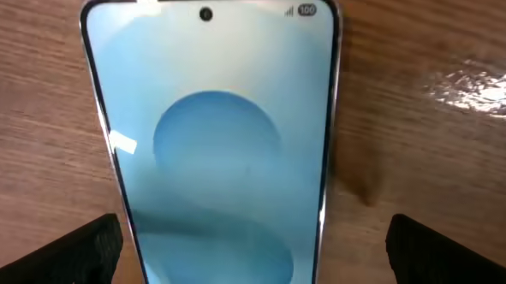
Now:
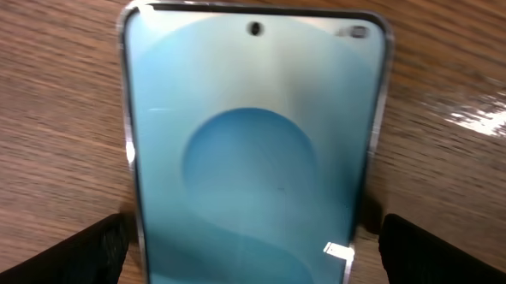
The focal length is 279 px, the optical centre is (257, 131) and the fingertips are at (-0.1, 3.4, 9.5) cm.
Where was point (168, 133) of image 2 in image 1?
[136, 118]
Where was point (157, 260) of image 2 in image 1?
[143, 234]
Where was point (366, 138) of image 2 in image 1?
[327, 113]
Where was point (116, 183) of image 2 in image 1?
[100, 167]
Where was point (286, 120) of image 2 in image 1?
[246, 100]
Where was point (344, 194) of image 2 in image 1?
[310, 166]
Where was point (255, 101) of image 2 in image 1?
[214, 84]
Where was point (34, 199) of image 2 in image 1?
[31, 185]
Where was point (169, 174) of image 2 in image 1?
[142, 157]
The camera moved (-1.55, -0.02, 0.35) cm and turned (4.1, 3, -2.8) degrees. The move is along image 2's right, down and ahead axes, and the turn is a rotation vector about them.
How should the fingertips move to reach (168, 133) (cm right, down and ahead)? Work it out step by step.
Same point in image 1: (136, 118)
Lens distortion: small
With the camera's turn undone = (136, 118) rotated by (-4.1, -3, 2.8) degrees = (119, 132)
Parallax in x = 119 − 168 = -49 px
Pixels from centre = 119 − 257 = -138 px
Depth = (focal length × move right − pixels from centre × move ahead) ÷ parallax = (279 × (-1.55) − (-138) × 0.35) ÷ (-49) = (-432.45 − (-48.3)) ÷ (-49) = -384.15 ÷ (-49) = 7.8 cm
Right of the camera = (x − centre x) × depth ÷ focal length = (168 − 257) × 7.8 ÷ 279 = -2.5 cm
Down from the camera = (y − centre y) × depth ÷ focal length = (133 − 131) × 7.8 ÷ 279 = 0.1 cm
Offset = (right, down, depth) − fingertips = (-2.5, 0.1, 7.8) − (-0.1, 3.4, 9.5) = (-2.4, -3.3, -1.7) cm
Between the fingers? no
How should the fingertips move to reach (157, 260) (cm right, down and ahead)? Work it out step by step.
Same point in image 1: (143, 234)
Lens distortion: small
With the camera's turn undone = (143, 234) rotated by (-4.1, -3, 2.8) degrees = (116, 254)
Parallax in x = 116 − 157 = -41 px
Pixels from centre = 116 − 257 = -141 px
Depth = (focal length × move right − pixels from centre × move ahead) ÷ parallax = (279 × (-1.55) − (-141) × 0.35) ÷ (-41) = (-432.45 − (-49.35)) ÷ (-41) = -383.1 ÷ (-41) = 9.3 cm
Right of the camera = (x − centre x) × depth ÷ focal length = (157 − 257) × 9.3 ÷ 279 = -3.3 cm
Down from the camera = (y − centre y) × depth ÷ focal length = (260 − 131) × 9.3 ÷ 279 = 4.3 cm
Offset = (right, down, depth) − fingertips = (-3.3, 4.3, 9.3) − (-0.1, 3.4, 9.5) = (-3.2, 0.9, -0.2) cm
Between the fingers? maybe
